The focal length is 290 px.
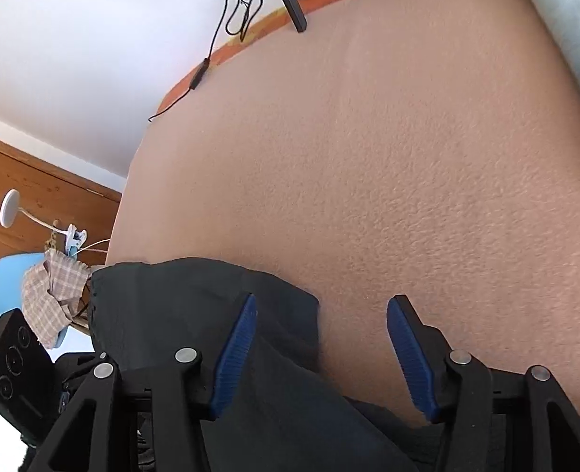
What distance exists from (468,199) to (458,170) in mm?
17

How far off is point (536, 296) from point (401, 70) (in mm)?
171

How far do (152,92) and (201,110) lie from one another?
1.392 ft

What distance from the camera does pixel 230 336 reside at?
0.09m

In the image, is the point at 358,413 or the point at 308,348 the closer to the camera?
the point at 358,413

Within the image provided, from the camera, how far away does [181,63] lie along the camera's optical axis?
20.91 inches

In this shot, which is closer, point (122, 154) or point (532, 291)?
point (532, 291)

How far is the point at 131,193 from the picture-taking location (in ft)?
1.81

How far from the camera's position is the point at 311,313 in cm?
17.1

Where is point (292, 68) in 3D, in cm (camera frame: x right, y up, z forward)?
(-0.1, 17.0, 26.3)

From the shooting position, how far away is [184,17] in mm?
390

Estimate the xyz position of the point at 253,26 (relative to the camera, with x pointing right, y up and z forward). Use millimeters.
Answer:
(-67, 331, 377)

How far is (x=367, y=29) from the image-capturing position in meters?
0.21

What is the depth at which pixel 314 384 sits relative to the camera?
14.2 centimetres

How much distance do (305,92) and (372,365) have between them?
22.0cm

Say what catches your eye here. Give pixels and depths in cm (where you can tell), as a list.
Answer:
- dark pants (202, 291): 24.2 cm
- checked cloth (51, 296)

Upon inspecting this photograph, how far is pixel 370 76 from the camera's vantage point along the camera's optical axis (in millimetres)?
192

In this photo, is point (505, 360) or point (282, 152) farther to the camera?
point (282, 152)
